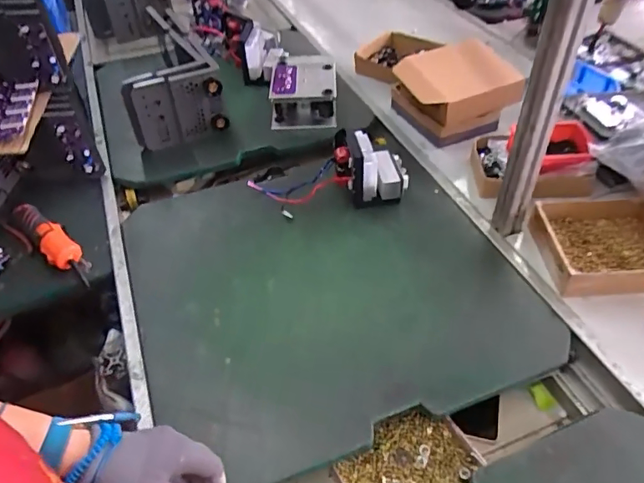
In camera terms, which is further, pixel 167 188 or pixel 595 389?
pixel 167 188

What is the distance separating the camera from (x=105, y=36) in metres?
1.77

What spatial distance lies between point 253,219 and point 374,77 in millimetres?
614

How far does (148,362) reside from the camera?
75.2cm

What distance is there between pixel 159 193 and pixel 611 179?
37.02 inches

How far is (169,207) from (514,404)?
0.75 metres

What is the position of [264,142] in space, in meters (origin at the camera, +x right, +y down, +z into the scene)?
(-0.133, -0.229, 1.196)

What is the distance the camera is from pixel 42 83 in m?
1.07

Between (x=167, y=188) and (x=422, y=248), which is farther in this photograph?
(x=167, y=188)

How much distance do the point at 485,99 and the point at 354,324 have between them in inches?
22.01

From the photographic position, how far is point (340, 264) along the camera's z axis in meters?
0.93

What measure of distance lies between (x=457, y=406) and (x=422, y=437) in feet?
0.24

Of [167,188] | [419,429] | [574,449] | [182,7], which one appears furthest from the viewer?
[182,7]

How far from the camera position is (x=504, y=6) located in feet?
5.10

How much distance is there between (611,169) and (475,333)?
423mm

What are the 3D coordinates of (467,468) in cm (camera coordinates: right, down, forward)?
(19.3, 30.0, 67.8)

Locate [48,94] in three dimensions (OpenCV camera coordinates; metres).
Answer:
(-0.548, -0.294, 1.048)

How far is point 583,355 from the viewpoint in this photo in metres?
0.76

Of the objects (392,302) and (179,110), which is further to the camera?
(179,110)

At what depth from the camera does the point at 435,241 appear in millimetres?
946

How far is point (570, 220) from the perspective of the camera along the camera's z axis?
0.91 m

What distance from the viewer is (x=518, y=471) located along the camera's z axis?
2.031ft

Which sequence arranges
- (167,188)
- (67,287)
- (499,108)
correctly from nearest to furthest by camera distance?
(67,287) → (499,108) → (167,188)
